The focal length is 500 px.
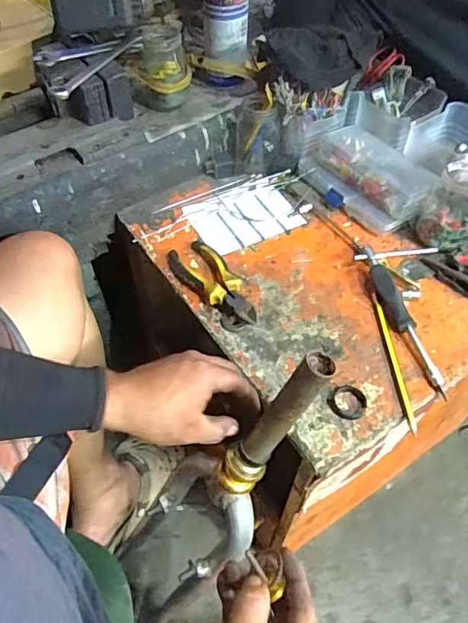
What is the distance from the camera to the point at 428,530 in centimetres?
93.7

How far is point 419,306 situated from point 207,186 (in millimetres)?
337

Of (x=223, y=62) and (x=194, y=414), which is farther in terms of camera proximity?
(x=223, y=62)

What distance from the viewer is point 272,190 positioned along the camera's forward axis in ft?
2.397

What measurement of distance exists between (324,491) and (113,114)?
552mm

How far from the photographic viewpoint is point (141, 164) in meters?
0.689

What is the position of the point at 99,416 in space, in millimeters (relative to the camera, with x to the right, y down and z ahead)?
(-131, 99, 480)

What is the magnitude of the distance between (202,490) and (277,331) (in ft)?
1.539

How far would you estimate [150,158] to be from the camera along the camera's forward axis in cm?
69.7

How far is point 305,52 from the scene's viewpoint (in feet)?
2.182

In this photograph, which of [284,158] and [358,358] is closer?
[358,358]

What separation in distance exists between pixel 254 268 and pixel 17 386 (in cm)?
32.1

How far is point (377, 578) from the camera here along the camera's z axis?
89.7cm

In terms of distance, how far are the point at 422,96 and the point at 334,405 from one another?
48.4cm

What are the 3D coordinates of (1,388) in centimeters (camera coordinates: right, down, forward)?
(-22.1, 7.2, 45.9)

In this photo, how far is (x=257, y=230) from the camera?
686mm

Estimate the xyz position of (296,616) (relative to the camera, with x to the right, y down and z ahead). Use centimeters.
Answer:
(4.4, 22.8, 41.5)

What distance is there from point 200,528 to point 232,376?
1.669 feet

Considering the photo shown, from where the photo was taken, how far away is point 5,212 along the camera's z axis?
2.004 ft

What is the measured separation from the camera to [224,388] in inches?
20.15

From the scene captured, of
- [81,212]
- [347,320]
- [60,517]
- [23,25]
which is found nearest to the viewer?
[60,517]

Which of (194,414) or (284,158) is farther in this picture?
(284,158)

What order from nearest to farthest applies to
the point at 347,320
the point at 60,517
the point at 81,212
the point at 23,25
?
1. the point at 60,517
2. the point at 347,320
3. the point at 81,212
4. the point at 23,25
